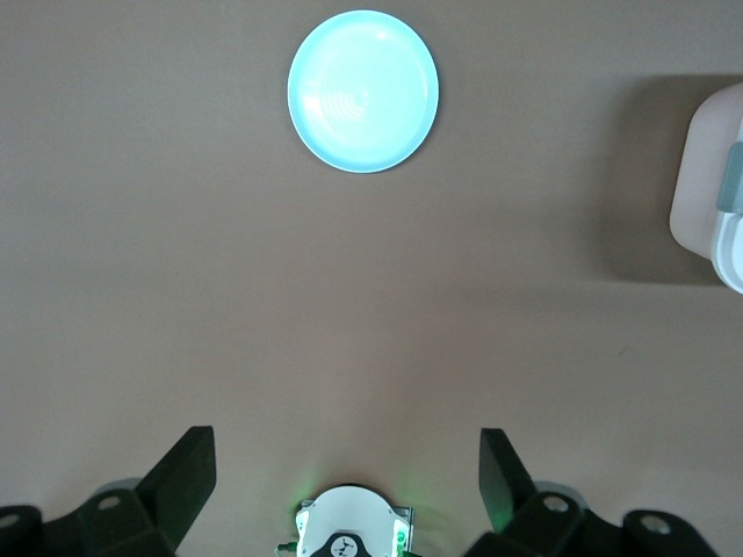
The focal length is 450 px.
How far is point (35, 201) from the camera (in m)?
0.633
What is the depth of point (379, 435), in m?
0.705
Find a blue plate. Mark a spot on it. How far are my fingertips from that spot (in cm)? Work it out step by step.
Where the fingertips would meet: at (346, 453), depth ≈ 16.4 cm
Blue plate: at (362, 74), depth ≈ 55.2 cm
Ahead = object depth − fingertip depth = 55.2 − 16.4 = 38.8 cm
Right of the fingertips ≈ -0.5 cm
Down from the fingertips ≈ -31.9 cm
Straight-line distance = √(ahead² + right² + down²) = √(38.8² + (-0.5)² + (-31.9)²) = 50.2 cm
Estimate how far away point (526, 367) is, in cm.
65.4
